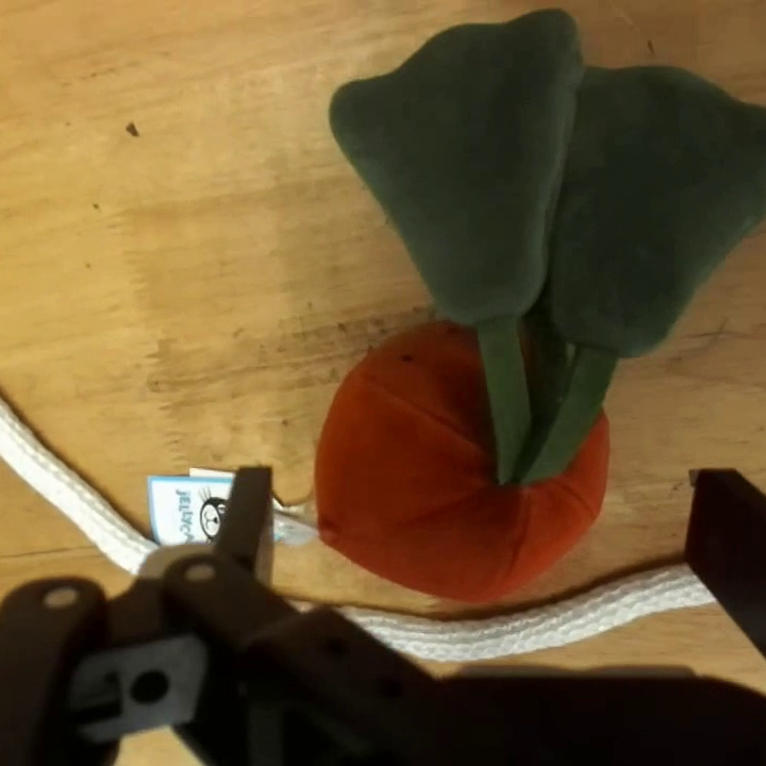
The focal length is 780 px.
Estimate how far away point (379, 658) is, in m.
0.090
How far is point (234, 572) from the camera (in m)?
0.115
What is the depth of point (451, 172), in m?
0.183
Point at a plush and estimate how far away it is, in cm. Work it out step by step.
Position in the image: (454, 533)
Endpoints: (335, 397), (571, 547)
Span in the image = √((571 − 335)² + (547 − 397)²) = 280 px
Real span ≈ 7.6 cm
Depth = focal length × real span / span in the image = 780 × 7.6 / 280 = 21.2 cm
